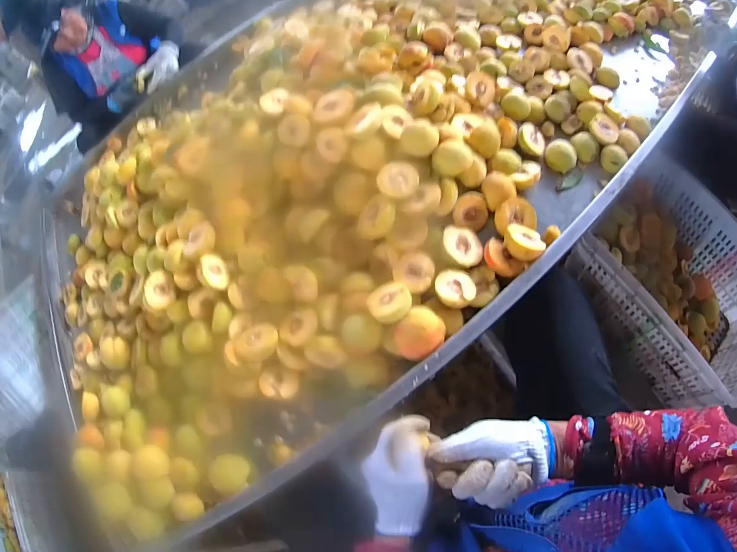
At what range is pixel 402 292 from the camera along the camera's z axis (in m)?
0.519

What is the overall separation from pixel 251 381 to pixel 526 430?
39.7 centimetres

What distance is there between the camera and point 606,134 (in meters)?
0.604

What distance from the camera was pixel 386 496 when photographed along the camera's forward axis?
0.365 meters

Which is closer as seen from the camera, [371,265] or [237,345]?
[237,345]

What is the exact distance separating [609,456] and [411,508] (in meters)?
0.212

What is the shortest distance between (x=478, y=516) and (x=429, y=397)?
13.28 inches

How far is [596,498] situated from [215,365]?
0.556 m

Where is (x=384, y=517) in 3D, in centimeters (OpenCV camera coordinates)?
(2.2, 26.6, 36.9)

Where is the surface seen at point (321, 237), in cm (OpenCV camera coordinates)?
(-7.5, -6.1, 61.4)

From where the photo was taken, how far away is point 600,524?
0.221 m

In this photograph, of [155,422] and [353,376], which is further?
[155,422]

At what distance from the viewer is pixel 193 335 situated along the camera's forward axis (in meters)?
0.587

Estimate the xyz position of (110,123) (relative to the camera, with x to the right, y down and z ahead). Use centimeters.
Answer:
(-85.1, -50.5, 101.0)

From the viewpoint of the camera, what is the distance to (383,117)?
0.569 meters

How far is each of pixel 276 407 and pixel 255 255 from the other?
24.4cm

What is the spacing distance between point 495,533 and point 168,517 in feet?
1.640

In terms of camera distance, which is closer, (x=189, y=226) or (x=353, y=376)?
(x=353, y=376)

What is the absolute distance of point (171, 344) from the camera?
0.607 meters

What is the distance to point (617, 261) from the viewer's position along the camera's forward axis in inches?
26.05

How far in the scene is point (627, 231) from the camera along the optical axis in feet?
2.599
